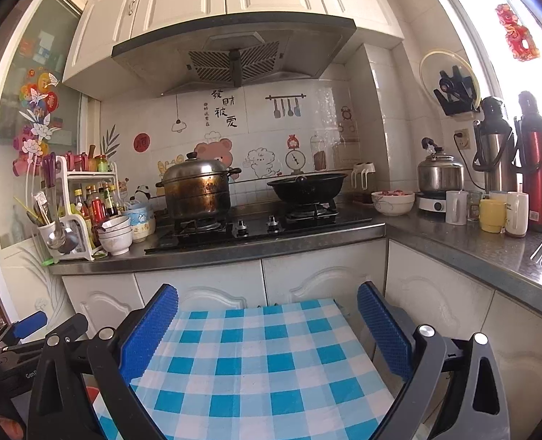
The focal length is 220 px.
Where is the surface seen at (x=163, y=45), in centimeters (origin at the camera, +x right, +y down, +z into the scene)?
(-38.0, -62.3, 53.7)

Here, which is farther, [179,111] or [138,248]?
[179,111]

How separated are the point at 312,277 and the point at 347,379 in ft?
1.148

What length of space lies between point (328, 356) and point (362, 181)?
758 millimetres

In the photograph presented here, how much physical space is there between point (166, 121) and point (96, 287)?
2.865ft

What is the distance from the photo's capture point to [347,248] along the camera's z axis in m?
0.649

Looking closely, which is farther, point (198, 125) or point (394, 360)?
point (198, 125)

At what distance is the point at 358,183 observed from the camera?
970 mm

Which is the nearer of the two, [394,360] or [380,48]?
[394,360]

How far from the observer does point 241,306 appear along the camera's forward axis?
25.58 inches

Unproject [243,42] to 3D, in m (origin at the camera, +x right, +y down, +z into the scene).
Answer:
(-0.100, -0.655, 0.628)

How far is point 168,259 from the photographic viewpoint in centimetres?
57.7

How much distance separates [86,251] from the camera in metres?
0.560

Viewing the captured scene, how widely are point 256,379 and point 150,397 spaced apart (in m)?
0.230

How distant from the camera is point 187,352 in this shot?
44.6 centimetres

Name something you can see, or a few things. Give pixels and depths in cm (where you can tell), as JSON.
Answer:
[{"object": "steel pot", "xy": [196, 191], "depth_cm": 73.0}, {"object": "kettle", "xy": [440, 173], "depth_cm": 60.5}, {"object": "black wok", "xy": [306, 190], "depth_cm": 75.9}, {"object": "counter", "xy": [232, 258], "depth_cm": 59.3}, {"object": "utensil rack", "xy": [69, 215]}]

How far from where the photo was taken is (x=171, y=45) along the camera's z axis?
1.830 feet

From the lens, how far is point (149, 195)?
1.066 meters
